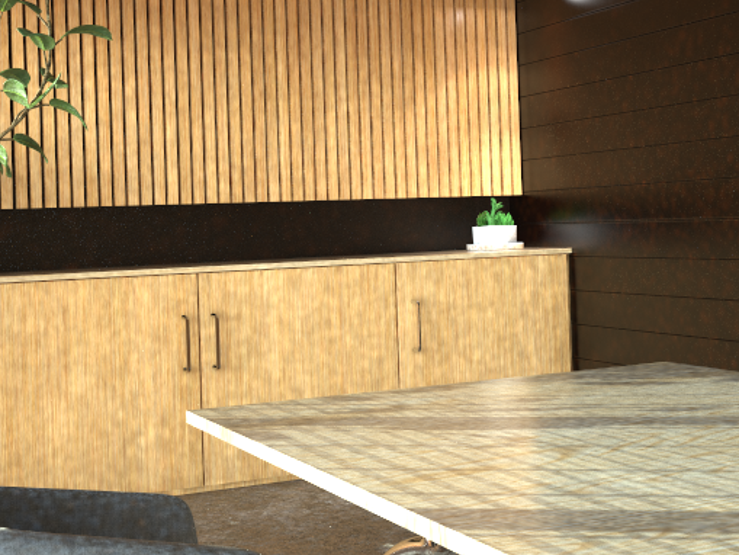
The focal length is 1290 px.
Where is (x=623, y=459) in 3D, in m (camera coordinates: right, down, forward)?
(0.58, 0.42, 2.93)

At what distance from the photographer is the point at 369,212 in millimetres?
8661

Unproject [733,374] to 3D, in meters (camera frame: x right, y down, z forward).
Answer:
(1.24, 0.33, 4.33)

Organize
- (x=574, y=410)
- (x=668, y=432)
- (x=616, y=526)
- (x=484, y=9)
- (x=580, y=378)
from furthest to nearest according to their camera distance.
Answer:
(x=484, y=9), (x=580, y=378), (x=574, y=410), (x=668, y=432), (x=616, y=526)

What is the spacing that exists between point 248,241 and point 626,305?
244 centimetres

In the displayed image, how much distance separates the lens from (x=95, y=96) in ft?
26.1

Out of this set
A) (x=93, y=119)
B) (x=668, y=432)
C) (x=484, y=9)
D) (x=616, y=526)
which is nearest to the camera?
(x=616, y=526)

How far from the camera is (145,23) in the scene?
7.85m

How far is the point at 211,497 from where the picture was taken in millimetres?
7311

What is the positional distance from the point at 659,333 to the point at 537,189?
162 centimetres

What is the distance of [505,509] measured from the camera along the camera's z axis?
8.22 ft

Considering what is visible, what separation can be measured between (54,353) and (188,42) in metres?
2.13

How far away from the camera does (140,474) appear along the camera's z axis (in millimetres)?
7308

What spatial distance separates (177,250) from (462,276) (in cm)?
179

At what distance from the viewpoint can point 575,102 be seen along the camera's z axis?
8176 mm

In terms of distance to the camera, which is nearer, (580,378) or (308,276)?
(580,378)

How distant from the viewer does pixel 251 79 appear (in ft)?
26.8

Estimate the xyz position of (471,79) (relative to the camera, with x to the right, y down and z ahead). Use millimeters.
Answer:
(692, -1352, 8704)

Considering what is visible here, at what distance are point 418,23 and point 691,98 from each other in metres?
2.21

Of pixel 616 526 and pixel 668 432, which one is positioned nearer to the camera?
pixel 616 526

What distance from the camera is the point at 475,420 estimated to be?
3603mm

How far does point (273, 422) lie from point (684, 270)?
4046 millimetres
